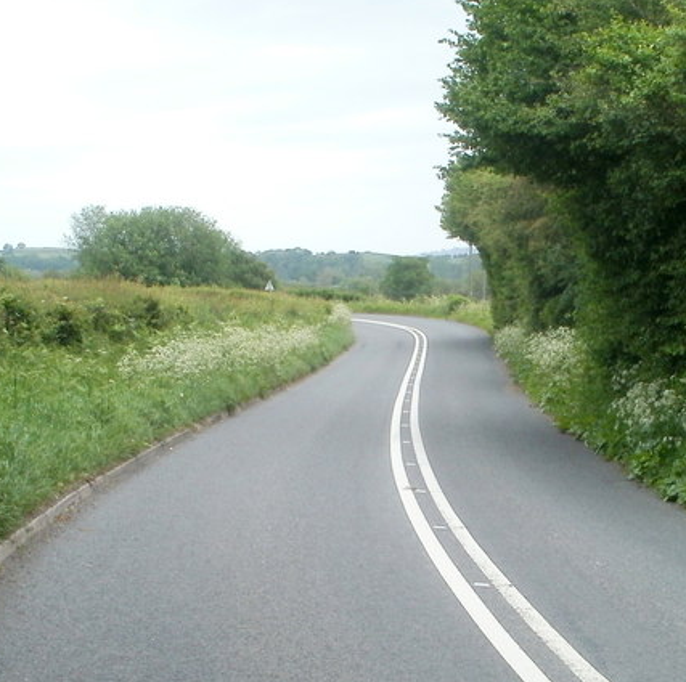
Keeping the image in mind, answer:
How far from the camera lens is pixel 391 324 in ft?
247

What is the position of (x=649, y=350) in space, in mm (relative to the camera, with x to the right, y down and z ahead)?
(4805, 151, 18653)

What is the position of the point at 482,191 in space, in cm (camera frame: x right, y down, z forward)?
(430, -459, 3688)

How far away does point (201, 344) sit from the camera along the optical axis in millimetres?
26977

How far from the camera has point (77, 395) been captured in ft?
56.8

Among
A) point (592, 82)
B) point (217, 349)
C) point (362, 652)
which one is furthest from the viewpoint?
point (217, 349)

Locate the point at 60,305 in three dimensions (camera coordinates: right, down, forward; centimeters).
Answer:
(-614, -76, 2613)

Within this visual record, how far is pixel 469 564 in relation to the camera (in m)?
9.87

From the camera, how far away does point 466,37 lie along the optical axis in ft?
76.9

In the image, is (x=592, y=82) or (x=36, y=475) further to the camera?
(x=592, y=82)

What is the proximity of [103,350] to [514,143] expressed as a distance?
35.4 ft

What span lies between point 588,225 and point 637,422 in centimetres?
407

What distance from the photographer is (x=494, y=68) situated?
19.9 m

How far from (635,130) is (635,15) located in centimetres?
340

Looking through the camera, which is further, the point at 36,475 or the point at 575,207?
the point at 575,207

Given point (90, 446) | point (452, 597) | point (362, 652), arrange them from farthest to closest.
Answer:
point (90, 446) → point (452, 597) → point (362, 652)

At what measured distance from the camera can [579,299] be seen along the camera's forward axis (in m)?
22.7

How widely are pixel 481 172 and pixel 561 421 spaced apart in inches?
649

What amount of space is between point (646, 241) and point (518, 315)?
28.7 meters

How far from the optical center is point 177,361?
23435 mm

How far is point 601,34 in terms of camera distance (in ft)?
56.6

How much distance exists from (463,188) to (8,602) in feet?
118

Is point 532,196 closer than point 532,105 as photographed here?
No
